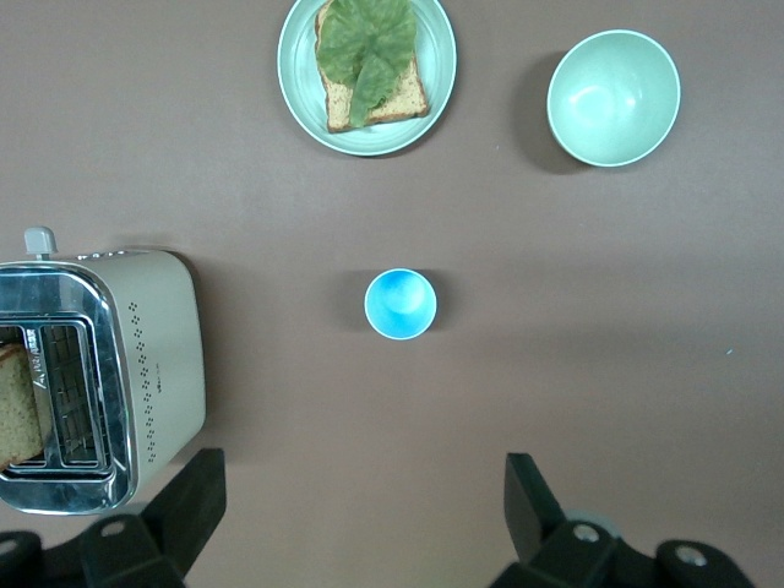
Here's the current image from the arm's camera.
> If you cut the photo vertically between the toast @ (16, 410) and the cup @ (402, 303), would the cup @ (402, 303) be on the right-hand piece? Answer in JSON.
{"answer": "yes"}
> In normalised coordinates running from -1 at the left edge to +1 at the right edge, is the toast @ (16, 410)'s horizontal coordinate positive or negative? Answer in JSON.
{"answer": "negative"}
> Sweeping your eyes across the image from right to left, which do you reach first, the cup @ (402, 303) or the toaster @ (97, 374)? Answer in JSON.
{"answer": "the cup"}
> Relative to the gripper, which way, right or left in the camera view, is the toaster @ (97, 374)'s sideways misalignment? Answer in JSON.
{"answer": "left"}
